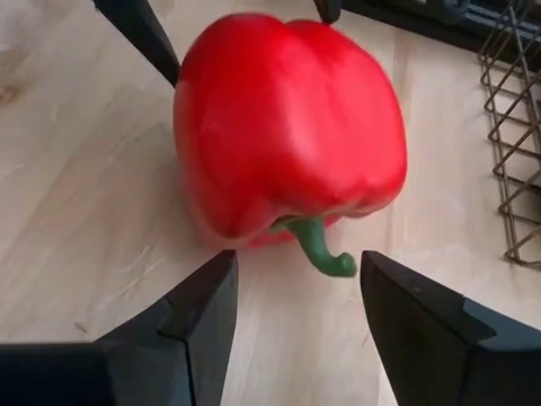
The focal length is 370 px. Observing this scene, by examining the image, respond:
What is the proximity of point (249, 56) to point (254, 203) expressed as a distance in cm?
3.9

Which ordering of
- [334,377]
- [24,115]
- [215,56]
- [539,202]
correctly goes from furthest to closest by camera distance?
1. [539,202]
2. [24,115]
3. [334,377]
4. [215,56]

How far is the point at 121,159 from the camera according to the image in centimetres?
15.6

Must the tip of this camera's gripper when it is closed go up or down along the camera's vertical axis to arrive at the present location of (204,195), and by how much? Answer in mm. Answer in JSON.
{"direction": "up", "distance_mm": 21}

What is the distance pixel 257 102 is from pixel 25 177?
0.11 meters

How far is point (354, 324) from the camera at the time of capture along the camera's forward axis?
14.0cm

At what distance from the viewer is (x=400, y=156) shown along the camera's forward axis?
0.11 metres

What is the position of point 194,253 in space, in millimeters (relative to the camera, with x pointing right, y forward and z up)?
(-30, 141, -20)

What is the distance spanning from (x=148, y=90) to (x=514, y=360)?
178mm

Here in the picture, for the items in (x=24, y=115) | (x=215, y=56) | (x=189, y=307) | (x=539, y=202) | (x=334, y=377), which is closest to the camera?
(x=189, y=307)

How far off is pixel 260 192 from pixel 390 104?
5.2 centimetres

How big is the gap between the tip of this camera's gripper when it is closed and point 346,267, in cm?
1.6

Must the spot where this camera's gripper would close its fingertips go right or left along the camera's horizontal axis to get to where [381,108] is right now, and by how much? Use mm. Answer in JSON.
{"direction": "right", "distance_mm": 24}

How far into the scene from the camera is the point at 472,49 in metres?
0.26

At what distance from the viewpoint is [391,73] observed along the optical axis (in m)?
0.23

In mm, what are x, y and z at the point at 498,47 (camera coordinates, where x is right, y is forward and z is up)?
(159, 254, 108)

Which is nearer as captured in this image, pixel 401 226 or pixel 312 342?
pixel 312 342

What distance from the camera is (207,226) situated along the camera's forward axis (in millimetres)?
105

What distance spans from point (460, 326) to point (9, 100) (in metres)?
0.19

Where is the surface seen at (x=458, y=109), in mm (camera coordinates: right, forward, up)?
(115, 225, 57)

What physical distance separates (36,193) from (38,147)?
23 mm

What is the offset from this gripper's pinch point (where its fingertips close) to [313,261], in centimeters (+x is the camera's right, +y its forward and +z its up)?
(0.5, 0.7, 0.1)

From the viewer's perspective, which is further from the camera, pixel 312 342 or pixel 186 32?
pixel 186 32

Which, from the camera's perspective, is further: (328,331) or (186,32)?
(186,32)

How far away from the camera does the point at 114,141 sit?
0.525ft

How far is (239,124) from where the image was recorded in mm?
94

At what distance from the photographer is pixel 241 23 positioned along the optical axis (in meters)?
0.11
